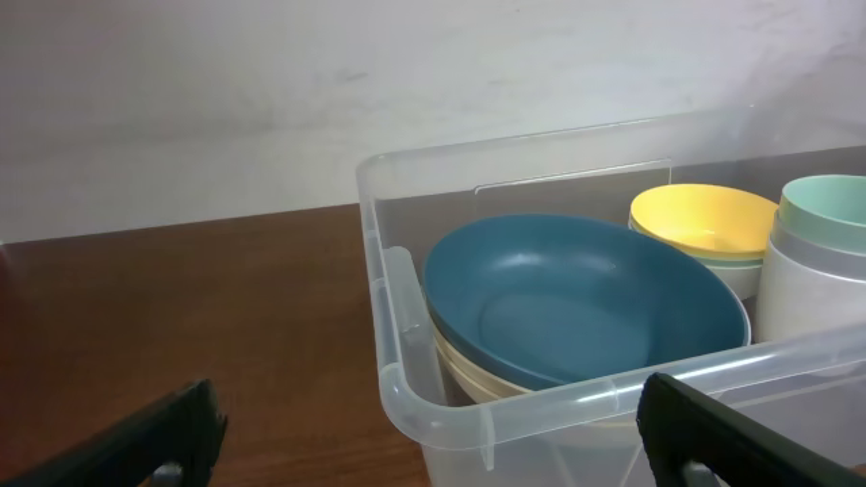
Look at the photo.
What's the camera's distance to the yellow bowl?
16 in
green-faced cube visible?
no
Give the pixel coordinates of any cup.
(817, 276)
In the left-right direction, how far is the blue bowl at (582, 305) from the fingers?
5 in to the right
